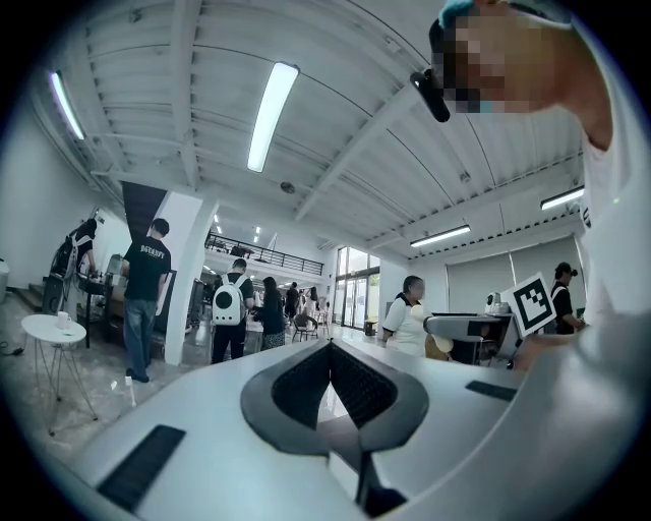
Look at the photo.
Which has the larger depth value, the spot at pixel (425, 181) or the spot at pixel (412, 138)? spot at pixel (425, 181)
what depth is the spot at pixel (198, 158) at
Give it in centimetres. 158
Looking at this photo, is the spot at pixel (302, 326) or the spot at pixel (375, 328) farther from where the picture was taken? spot at pixel (375, 328)
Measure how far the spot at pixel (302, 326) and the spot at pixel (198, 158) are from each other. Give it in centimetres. 337
